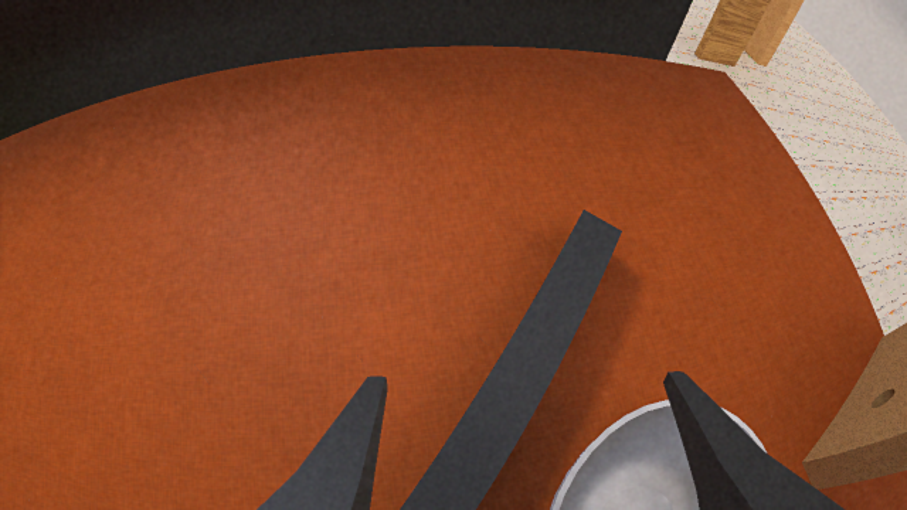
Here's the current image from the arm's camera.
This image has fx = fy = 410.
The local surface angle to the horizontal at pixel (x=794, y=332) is 0 degrees.
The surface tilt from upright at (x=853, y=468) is 0 degrees.
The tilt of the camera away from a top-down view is 31 degrees.
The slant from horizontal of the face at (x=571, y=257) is 0 degrees.
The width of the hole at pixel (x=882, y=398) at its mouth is 2 centimetres.
